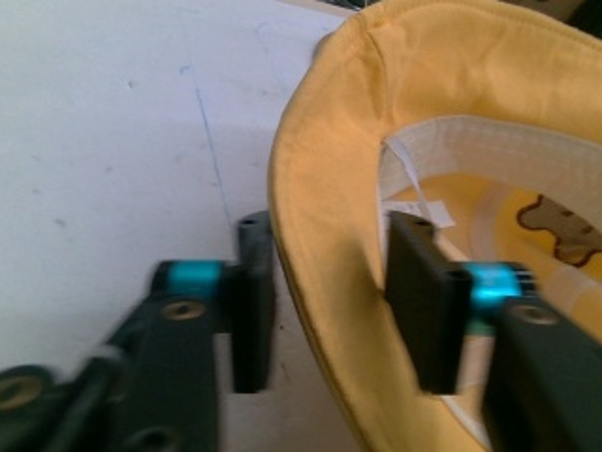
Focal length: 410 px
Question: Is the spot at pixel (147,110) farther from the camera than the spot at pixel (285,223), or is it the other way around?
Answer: the spot at pixel (147,110)

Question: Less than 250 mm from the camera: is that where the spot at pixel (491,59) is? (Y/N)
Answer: Y

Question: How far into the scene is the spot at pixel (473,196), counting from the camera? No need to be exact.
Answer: 188 mm

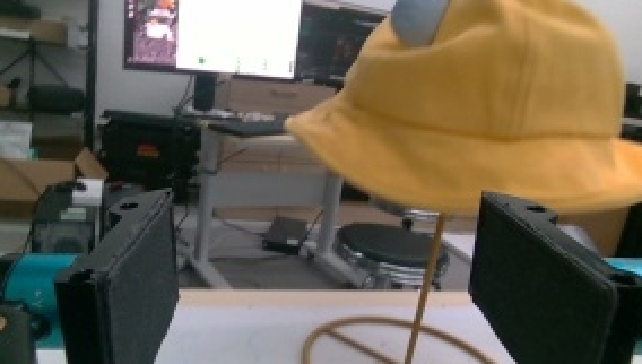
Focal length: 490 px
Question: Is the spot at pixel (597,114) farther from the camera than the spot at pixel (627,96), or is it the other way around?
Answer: the spot at pixel (627,96)

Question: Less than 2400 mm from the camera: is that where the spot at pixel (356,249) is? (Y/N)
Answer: Y

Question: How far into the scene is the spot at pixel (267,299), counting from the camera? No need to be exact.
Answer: 453 mm

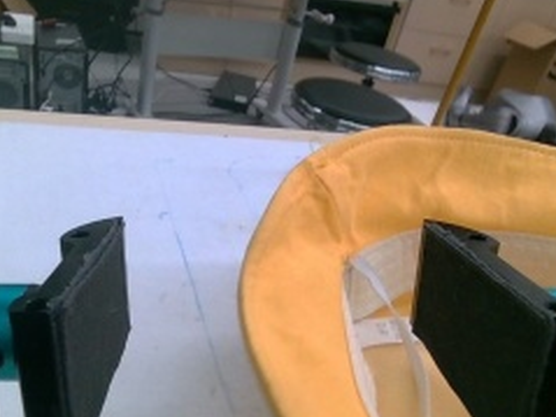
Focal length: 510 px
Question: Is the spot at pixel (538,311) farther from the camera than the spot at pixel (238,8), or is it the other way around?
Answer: the spot at pixel (238,8)

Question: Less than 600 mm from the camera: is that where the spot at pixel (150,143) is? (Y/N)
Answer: Y

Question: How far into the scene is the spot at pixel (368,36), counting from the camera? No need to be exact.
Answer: 2902 mm

